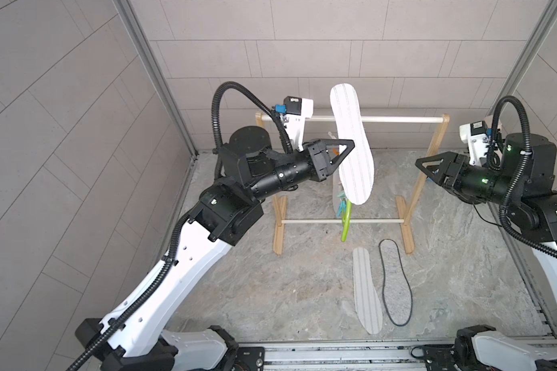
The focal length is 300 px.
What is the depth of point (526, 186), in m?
0.45
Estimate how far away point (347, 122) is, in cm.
53.5
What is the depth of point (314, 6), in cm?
84.2
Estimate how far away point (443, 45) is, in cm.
93.5
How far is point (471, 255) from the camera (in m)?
0.94
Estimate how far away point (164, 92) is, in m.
1.02
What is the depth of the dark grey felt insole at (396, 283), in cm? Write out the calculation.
Edge pixels: (393, 240), (399, 326)
Physical size ≈ 24.9 cm
Size in the image = sqrt((399 - 393)^2 + (326 - 240)^2) = 86 px
Distance from the camera = focal length * physical size / size in the image = 300 * 24.9 / 86 = 86.9 cm
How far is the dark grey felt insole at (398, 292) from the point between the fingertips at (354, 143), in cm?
53.1
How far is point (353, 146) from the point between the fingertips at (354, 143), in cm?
0.8
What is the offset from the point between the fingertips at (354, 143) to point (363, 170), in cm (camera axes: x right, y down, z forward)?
1.7, 4.7, 1.3
